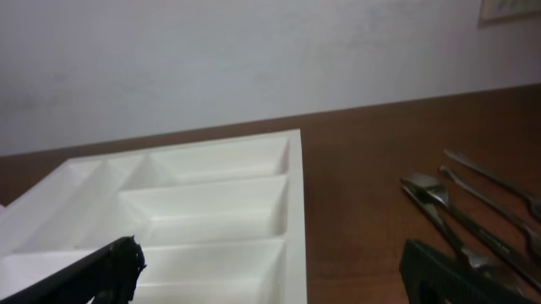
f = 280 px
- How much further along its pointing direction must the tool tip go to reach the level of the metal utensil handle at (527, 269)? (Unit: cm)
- About 10.3 centimetres.
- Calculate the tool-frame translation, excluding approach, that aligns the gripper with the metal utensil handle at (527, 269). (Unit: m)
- Right by 0.224 metres, then down by 0.121 metres.
